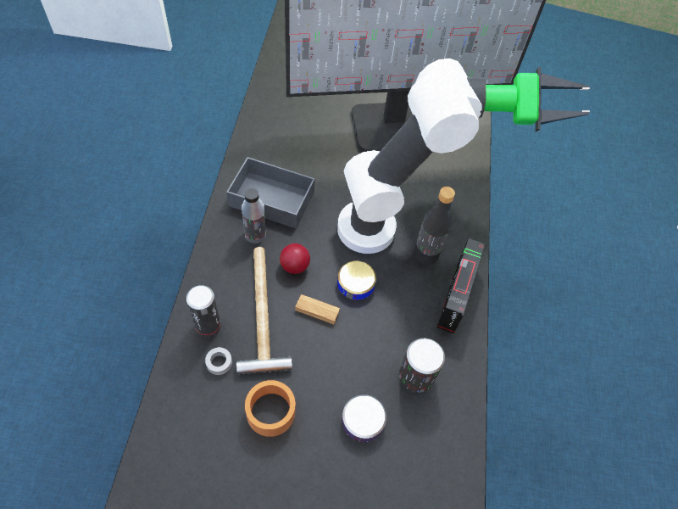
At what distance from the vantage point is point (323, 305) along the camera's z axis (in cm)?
128.9

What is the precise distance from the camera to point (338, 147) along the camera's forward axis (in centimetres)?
156.3

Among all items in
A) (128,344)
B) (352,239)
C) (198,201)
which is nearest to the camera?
(352,239)

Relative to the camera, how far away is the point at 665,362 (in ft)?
6.863

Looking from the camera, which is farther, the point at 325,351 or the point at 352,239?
the point at 352,239

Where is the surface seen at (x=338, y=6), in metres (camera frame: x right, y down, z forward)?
(-0.001, -0.530, 1.273)

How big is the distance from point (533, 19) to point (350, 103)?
20.32 inches

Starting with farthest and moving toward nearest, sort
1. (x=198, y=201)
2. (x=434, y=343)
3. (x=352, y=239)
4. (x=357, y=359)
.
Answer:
(x=198, y=201) → (x=352, y=239) → (x=357, y=359) → (x=434, y=343)

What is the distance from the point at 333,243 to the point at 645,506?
4.310 feet

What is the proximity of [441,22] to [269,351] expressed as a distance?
2.696 ft

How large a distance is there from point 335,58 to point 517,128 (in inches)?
59.81

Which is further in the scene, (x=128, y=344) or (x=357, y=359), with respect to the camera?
(x=128, y=344)

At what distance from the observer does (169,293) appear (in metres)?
2.118

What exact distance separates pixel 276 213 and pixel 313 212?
0.100m

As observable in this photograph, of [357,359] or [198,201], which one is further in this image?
[198,201]

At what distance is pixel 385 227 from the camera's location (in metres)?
1.389

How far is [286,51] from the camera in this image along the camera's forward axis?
1353 mm

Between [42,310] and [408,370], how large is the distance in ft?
4.802

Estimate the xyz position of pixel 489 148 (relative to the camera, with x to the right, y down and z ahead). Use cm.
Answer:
(40.3, -28.5, 159.5)

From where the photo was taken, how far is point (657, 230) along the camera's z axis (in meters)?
2.407

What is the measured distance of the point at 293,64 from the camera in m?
1.387

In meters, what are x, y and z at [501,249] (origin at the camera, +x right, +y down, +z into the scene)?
(0.629, -0.018, 2.308)

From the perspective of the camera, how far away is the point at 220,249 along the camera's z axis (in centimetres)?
137.0
